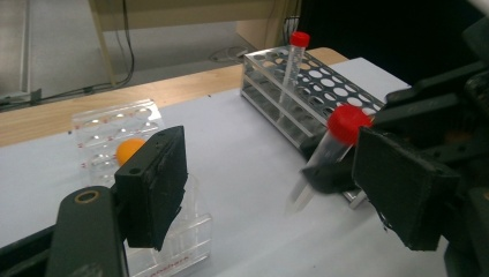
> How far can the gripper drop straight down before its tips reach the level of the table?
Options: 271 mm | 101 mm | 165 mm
165 mm
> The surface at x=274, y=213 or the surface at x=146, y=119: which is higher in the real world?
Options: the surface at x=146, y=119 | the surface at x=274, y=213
the surface at x=146, y=119
